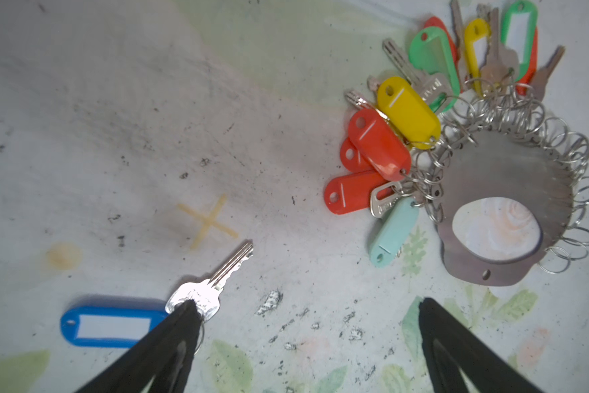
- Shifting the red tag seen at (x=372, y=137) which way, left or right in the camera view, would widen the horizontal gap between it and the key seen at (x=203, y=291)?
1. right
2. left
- 1
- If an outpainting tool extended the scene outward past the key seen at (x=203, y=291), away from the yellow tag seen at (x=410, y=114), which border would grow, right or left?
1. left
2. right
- 1
